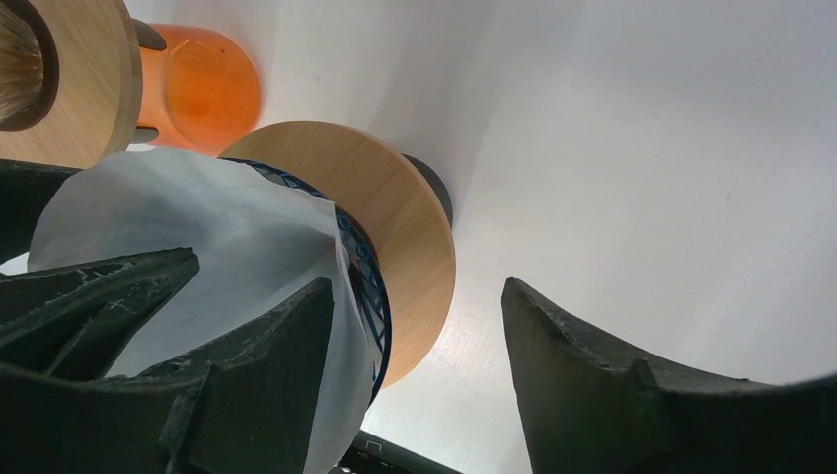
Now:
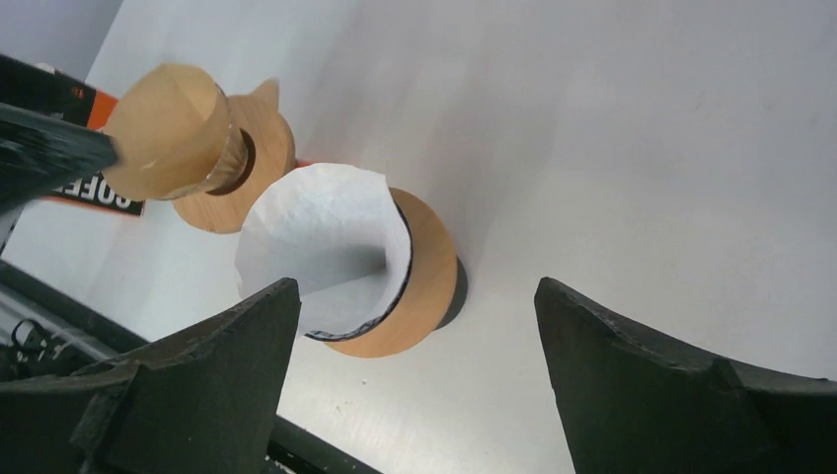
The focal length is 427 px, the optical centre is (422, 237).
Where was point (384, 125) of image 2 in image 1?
out of view
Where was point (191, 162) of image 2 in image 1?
out of view
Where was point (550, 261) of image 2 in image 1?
[562, 186]
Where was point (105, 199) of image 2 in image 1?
out of view
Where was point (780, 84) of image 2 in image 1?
out of view
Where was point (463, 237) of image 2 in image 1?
[441, 148]
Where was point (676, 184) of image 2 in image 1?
[760, 75]
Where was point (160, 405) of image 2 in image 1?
on the gripper
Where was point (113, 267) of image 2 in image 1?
out of view
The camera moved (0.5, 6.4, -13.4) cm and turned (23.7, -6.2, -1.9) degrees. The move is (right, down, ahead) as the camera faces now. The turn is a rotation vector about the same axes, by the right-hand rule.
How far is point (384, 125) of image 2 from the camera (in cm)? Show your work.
Same point in image 1: out of view, so can't triangulate
Depth ≈ 48.1 cm
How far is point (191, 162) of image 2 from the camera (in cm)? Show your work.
Same point in image 1: out of view, so can't triangulate
Depth ≈ 28.2 cm
